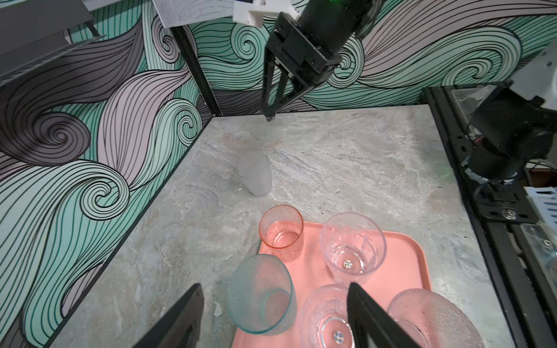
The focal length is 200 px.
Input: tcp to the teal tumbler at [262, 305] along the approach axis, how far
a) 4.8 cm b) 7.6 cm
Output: b
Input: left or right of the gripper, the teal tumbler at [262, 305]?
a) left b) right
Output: a
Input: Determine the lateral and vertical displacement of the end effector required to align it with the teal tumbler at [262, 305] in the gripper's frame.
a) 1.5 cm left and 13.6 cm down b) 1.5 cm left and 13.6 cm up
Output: a
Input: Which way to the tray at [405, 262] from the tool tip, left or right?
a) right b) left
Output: a
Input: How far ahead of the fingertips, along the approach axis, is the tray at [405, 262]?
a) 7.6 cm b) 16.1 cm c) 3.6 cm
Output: b
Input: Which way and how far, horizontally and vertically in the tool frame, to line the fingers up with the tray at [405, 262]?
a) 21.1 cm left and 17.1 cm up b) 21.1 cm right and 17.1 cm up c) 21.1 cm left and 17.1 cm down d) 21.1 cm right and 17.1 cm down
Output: d
